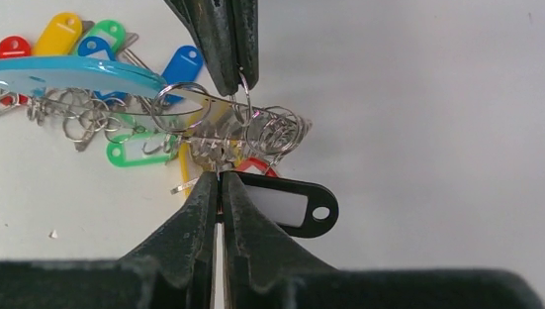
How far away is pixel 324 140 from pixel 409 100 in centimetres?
9.1

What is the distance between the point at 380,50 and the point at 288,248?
1.051 feet

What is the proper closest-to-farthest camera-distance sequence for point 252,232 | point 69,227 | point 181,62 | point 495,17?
point 252,232, point 69,227, point 181,62, point 495,17

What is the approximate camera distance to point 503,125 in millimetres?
404

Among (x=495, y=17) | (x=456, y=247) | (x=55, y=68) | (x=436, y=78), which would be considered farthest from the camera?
(x=495, y=17)

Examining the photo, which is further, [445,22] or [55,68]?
[445,22]

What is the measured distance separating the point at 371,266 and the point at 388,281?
312 millimetres

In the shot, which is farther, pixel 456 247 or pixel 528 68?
pixel 528 68

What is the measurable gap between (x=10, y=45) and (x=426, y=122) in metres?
0.328

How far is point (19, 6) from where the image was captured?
27.2 centimetres

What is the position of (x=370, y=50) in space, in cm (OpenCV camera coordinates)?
(8.2, -8.9, 36.9)

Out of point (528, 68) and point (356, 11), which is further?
point (528, 68)

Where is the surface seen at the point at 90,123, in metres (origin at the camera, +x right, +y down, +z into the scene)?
(-0.124, -0.021, 0.276)

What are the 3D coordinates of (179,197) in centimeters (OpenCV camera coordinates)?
(-6.5, 2.9, 29.0)

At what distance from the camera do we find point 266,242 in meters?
0.088

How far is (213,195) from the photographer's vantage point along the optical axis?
4.65 inches

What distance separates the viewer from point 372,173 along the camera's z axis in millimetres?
347

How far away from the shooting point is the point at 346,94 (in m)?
0.353

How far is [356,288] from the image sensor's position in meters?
0.034

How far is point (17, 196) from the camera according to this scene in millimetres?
253

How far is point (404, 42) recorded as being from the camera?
1.261ft

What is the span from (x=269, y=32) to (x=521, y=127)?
0.250 metres

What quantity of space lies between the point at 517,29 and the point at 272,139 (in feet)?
1.206
